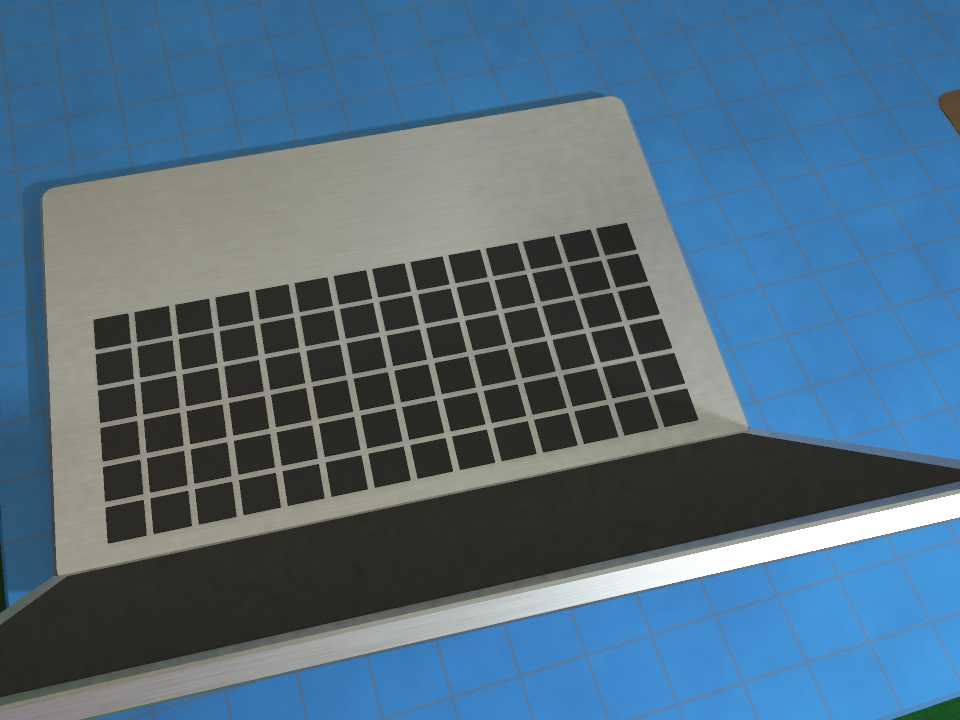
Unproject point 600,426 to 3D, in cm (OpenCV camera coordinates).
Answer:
(5.4, 3.0, 45.0)

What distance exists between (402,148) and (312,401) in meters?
0.151

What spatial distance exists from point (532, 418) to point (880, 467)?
6.92 inches

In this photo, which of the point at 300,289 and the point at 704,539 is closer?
the point at 704,539

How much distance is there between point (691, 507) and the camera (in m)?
0.302

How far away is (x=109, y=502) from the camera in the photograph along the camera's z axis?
42.9 centimetres

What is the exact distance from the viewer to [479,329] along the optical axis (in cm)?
47.2

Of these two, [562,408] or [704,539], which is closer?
[704,539]

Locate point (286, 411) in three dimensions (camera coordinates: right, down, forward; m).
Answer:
(-0.087, 0.023, 0.450)

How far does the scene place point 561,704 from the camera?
40.6cm

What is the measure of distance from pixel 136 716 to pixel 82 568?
6.5cm

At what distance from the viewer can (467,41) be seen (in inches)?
22.62

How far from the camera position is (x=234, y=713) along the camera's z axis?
1.318 ft

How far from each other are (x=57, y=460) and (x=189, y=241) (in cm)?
12.4

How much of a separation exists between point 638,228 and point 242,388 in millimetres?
210

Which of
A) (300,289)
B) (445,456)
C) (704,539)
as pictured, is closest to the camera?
(704,539)

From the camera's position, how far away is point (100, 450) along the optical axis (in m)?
0.440

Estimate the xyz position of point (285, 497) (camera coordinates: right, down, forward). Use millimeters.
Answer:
(-84, 60, 432)

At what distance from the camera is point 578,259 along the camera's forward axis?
1.612 ft

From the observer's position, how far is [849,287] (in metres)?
0.503

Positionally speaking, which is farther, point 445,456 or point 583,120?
point 583,120

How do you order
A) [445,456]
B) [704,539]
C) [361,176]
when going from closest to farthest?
1. [704,539]
2. [445,456]
3. [361,176]

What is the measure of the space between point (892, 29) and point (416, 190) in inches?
12.04
